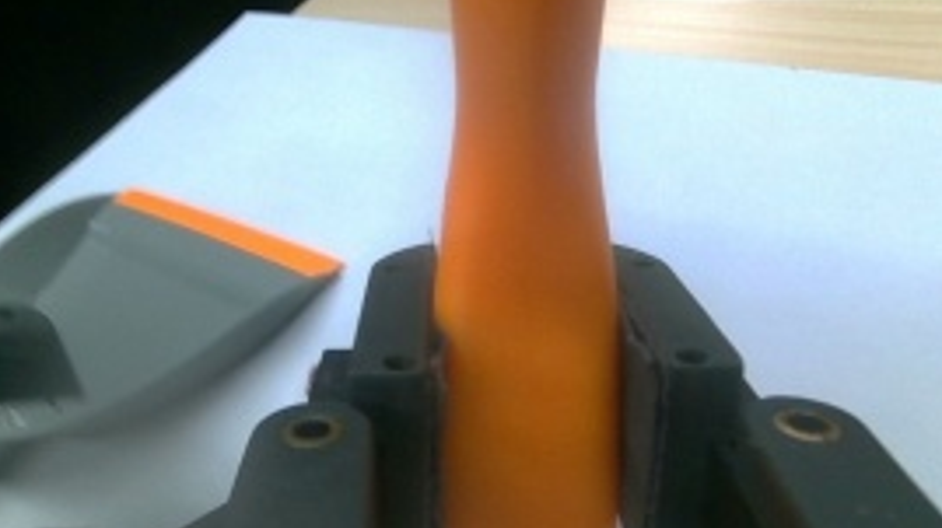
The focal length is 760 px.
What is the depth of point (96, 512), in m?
0.29
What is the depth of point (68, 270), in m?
0.41
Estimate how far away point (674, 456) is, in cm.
7.5
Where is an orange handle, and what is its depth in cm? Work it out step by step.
Pixel: (523, 288)
Endpoints: (443, 261), (611, 262)
Size in the image = sqrt((611 - 443)^2 + (262 - 261)^2) = 168 px
Actual size ≈ 1.9 cm
Depth = focal length * actual size / size in the image = 760 * 1.9 / 168 = 8.6 cm
